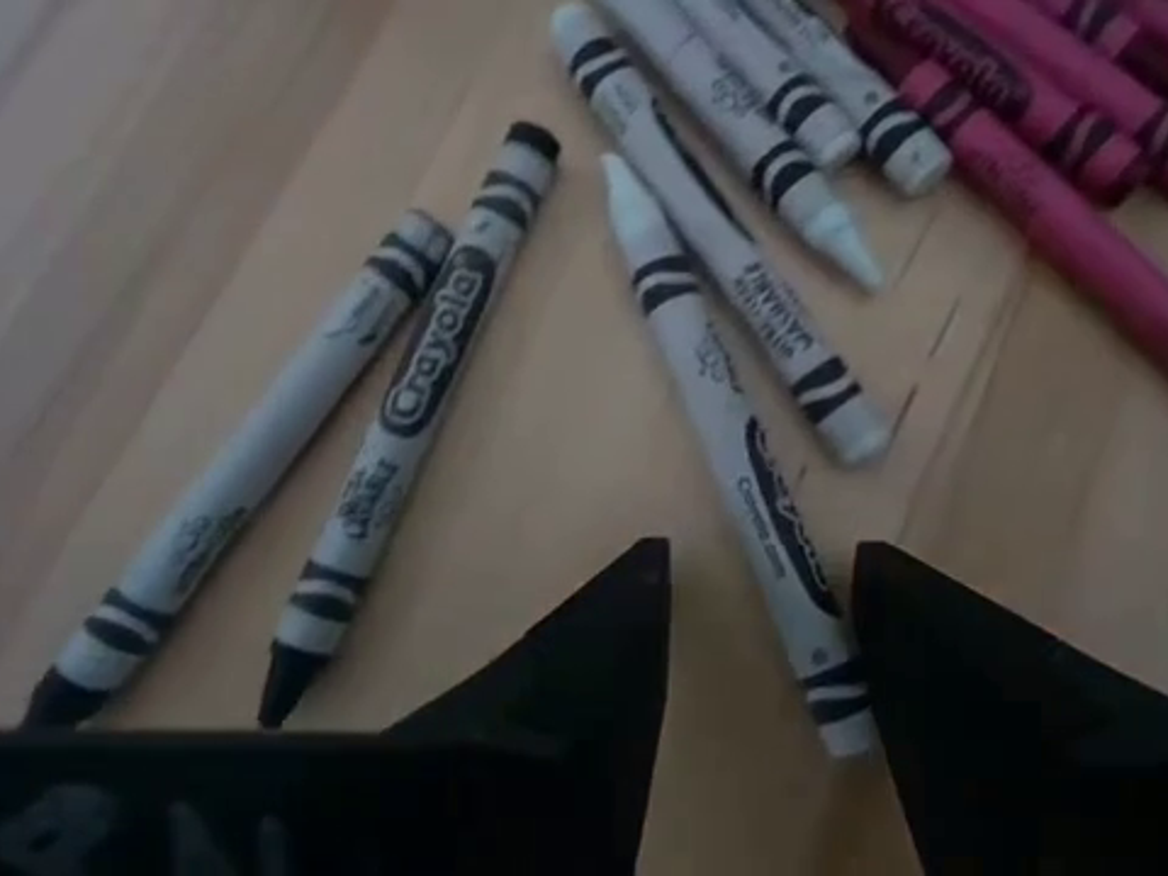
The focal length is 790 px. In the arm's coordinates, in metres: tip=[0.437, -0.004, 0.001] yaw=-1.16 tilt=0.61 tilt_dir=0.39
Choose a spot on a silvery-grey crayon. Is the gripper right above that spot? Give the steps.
Silvery-grey crayon: at (120, 633)
Spot straight below the gripper: (769, 582)
Error right in the image: about -0.086 m
Error up in the image: about -0.007 m
Image right, in the arm's axes = (cos(yaw), sin(yaw)) = (cos(-1.16), sin(-1.16)) = (0.399, -0.917)
Image up, in the arm's axes = (-sin(yaw), cos(yaw)) = (0.917, 0.399)
Move = error right * image right + error up * image up = -0.086 * (0.399, -0.917) + (-0.007) * (0.917, 0.399) = (-0.041, 0.076) m
Goal = tip + move = (0.437, -0.004) + (-0.041, 0.076) = (0.396, 0.072) m
Length of the move = sqrt((-0.041)^2 + 0.076^2) = 0.086 m
Lined up (within 0.02 m)? 0.086 >= 0.02, so no
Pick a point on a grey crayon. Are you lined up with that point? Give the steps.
Grey crayon: at (757, 502)
Spot straight below the gripper: (769, 582)
Error right in the image: about -0.002 m
Error up in the image: about 0.010 m
Image right, in the arm's axes = (cos(yaw), sin(yaw)) = (cos(-1.16), sin(-1.16)) = (0.399, -0.917)
Image up, in the arm's axes = (-sin(yaw), cos(yaw)) = (0.917, 0.399)
Move = error right * image right + error up * image up = -0.002 * (0.399, -0.917) + 0.010 * (0.917, 0.399) = (0.008, 0.006) m
Goal = tip + move = (0.437, -0.004) + (0.008, 0.006) = (0.445, 0.002) m
Length of the move = sqrt(0.008^2 + 0.006^2) = 0.010 m
Lined up (within 0.02 m)? 0.010 < 0.02, so yes
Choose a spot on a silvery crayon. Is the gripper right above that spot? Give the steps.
Silvery crayon: at (779, 171)
Spot straight below the gripper: (769, 582)
Error right in the image: about 0.002 m
Error up in the image: about 0.059 m
Image right, in the arm's axes = (cos(yaw), sin(yaw)) = (cos(-1.16), sin(-1.16)) = (0.399, -0.917)
Image up, in the arm's axes = (-sin(yaw), cos(yaw)) = (0.917, 0.399)
Move = error right * image right + error up * image up = 0.002 * (0.399, -0.917) + 0.059 * (0.917, 0.399) = (0.055, 0.022) m
Goal = tip + move = (0.437, -0.004) + (0.055, 0.022) = (0.492, 0.018) m
Length of the move = sqrt(0.055^2 + 0.022^2) = 0.059 m
Lined up (within 0.02 m)? 0.059 >= 0.02, so no
